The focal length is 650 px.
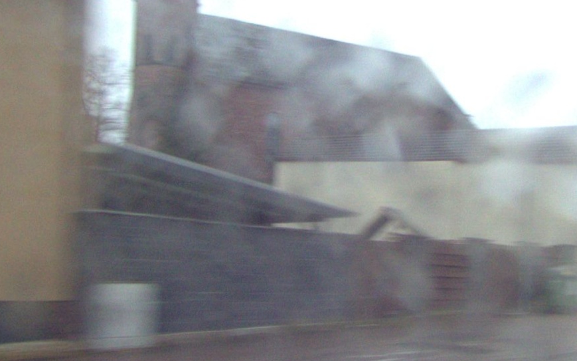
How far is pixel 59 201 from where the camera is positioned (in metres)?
10.7

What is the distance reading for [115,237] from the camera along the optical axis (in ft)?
34.5

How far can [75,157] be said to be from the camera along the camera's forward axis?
10928 mm

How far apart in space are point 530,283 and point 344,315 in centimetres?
769

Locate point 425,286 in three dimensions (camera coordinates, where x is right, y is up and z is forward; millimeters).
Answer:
(3357, -2471, 15633)

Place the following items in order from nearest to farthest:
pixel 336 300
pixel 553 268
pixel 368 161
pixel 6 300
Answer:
pixel 6 300, pixel 336 300, pixel 553 268, pixel 368 161

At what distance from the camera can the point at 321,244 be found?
13.4 metres

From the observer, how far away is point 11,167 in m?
10.2

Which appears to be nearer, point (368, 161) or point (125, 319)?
point (125, 319)

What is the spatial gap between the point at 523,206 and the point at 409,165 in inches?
195

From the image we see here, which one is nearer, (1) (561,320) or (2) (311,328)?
(2) (311,328)

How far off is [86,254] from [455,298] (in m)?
9.93

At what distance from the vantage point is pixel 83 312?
1004cm

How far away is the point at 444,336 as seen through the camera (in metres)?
11.1

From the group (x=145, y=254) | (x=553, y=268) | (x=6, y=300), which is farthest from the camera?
(x=553, y=268)

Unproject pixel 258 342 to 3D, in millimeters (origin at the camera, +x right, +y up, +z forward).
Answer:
(-460, -2467, 10181)

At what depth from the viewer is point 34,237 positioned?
1041cm

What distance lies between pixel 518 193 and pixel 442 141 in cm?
416

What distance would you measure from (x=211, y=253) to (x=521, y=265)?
1056cm

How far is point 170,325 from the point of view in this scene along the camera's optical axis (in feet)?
36.1

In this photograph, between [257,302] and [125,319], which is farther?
[257,302]

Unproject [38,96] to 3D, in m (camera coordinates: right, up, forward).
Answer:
(-3.88, 1.22, 10.64)

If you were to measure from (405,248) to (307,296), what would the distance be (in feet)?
10.3
